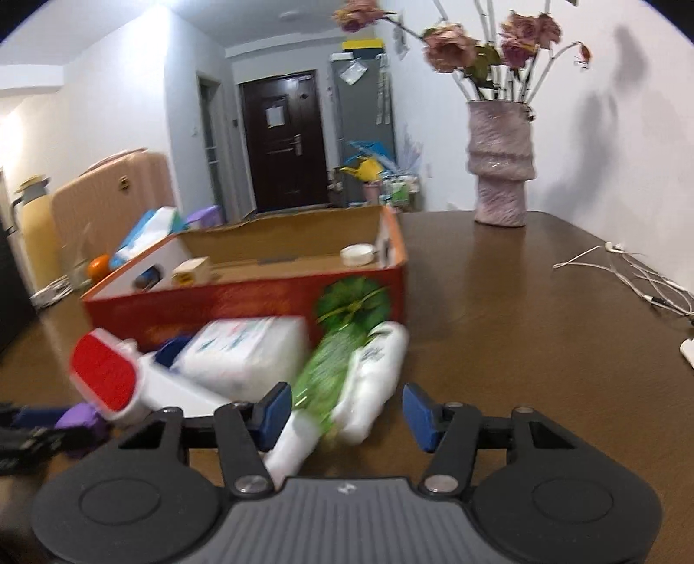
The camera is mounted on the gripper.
Q: I want to know how far the spot at pixel 160,96 is from the camera. (in inches)
A: 77.1 in
Q: Nearer to camera: the spot at pixel 524,161, or the spot at pixel 330,195?
A: The spot at pixel 524,161
Q: Under 0.65 in from the camera, the spot at pixel 562,526?
A: No
Q: What's the camera depth reading for the spot at pixel 502,378 in inches?
A: 8.4 in
